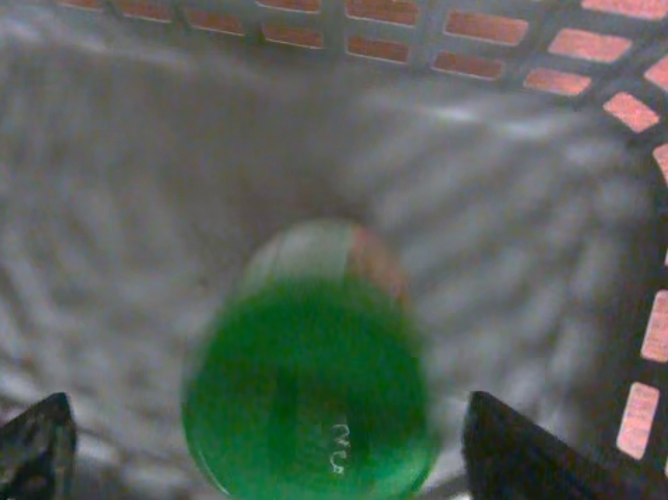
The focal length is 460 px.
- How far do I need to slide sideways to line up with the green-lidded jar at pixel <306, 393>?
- 0.8 centimetres right
